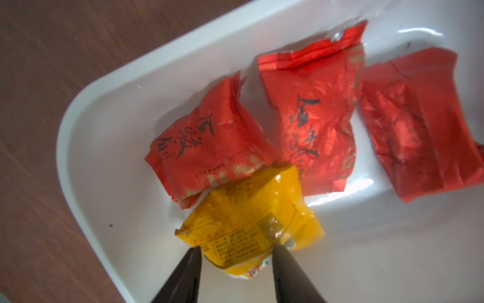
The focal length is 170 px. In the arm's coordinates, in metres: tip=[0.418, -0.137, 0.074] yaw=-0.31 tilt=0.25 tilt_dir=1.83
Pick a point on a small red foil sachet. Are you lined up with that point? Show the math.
Small red foil sachet: pixel (426, 147)
Where the gripper would land: (247, 197)
Offset right in the image ≈ 0.111 m
Offset up in the image ≈ 0.050 m
Image right, in the arm's axes = (cos(yaw), sin(yaw)) = (cos(-0.31), sin(-0.31)) = (0.952, -0.305)
Image up, in the arm's axes = (-sin(yaw), cos(yaw)) = (0.305, 0.952)
Move = offset right × image right + offset up × image up = 0.111 × (0.952, -0.305) + 0.050 × (0.305, 0.952) = (0.121, 0.014) m
Goal = tip + move = (0.418, -0.137) + (0.121, 0.014) = (0.539, -0.123) m
Length of the move = √(0.121² + 0.014²) = 0.122 m
Lined up (within 0.02 m)? 0.122 ≥ 0.02, so no
